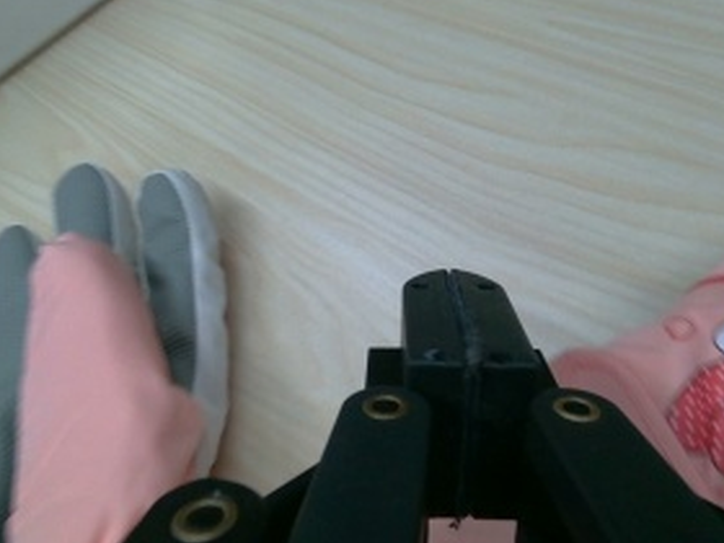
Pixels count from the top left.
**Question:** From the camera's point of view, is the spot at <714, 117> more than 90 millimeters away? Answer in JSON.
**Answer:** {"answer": true}

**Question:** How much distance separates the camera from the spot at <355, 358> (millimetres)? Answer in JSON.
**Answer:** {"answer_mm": 186}

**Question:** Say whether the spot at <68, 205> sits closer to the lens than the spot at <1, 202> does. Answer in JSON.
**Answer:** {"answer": true}

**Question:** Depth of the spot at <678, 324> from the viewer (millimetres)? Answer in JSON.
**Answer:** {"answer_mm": 121}

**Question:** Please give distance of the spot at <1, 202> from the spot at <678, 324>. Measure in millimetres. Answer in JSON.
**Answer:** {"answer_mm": 280}

